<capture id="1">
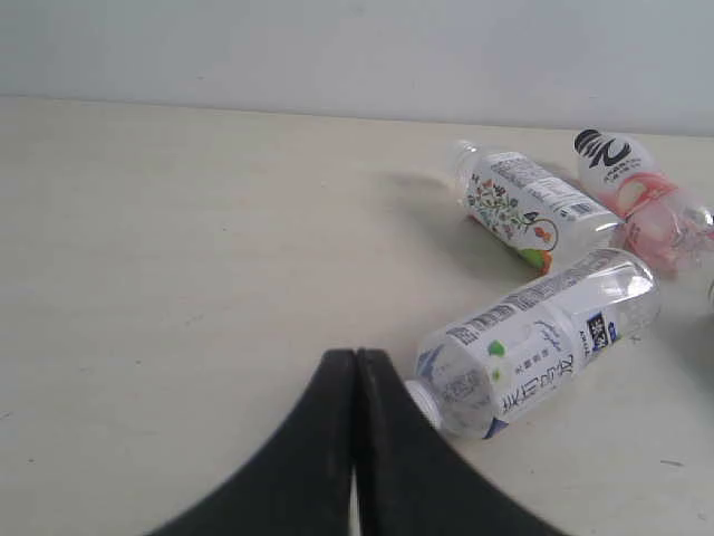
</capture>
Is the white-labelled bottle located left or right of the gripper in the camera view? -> Right
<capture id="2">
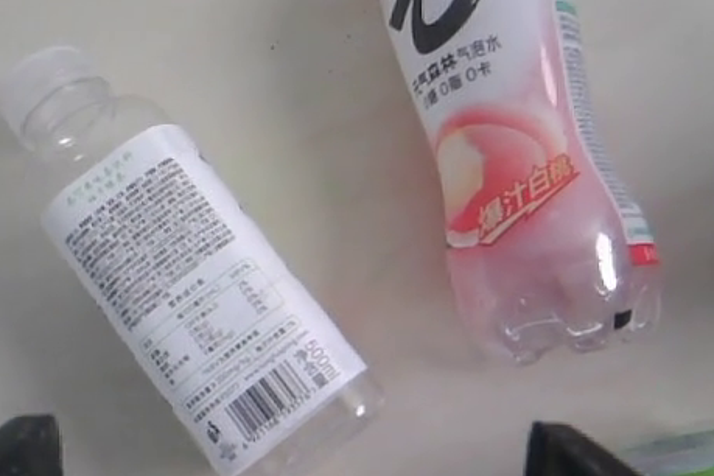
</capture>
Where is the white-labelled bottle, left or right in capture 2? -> Left
